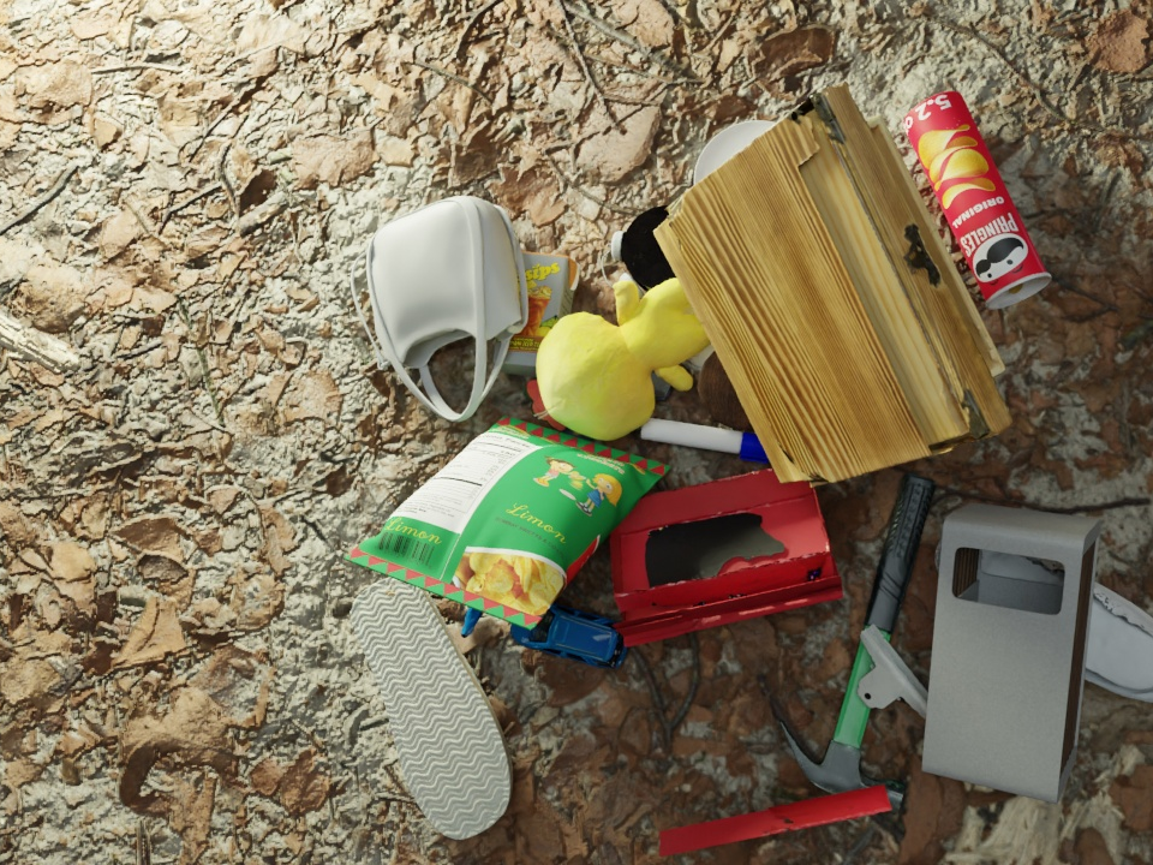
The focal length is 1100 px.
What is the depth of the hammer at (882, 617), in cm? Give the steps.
Opposite edges: (908, 473), (843, 791)
Physical size across the view ≈ 31.7 cm
Size in pixels = sqrt((908 - 843)^2 + (791 - 473)^2) = 325 px
Distance = focal length * physical size / size in pixels = 1100 * 31.7 / 325 = 107.3 cm
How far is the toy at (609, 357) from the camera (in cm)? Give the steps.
Opposite edges: (541, 417), (696, 316)
Physical size across the view ≈ 18.5 cm
Size in pixels = sqrt((696 - 541)^2 + (417 - 316)^2) = 185 px
Distance = focal length * physical size / size in pixels = 1100 * 18.5 / 185 = 110.0 cm
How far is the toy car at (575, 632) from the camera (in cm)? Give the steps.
Opposite edges: (510, 625), (625, 656)
Physical size across the view ≈ 11.9 cm
Size in pixels = sqrt((625 - 510)^2 + (656 - 625)^2) = 119 px
Distance = focal length * physical size / size in pixels = 1100 * 11.9 / 119 = 110.0 cm
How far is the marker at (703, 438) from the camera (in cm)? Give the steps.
Opposite edges: (639, 429), (767, 457)
Physical size across the view ≈ 13.5 cm
Size in pixels = sqrt((767 - 639)^2 + (457 - 429)^2) = 131 px
Distance = focal length * physical size / size in pixels = 1100 * 13.5 / 131 = 113.4 cm
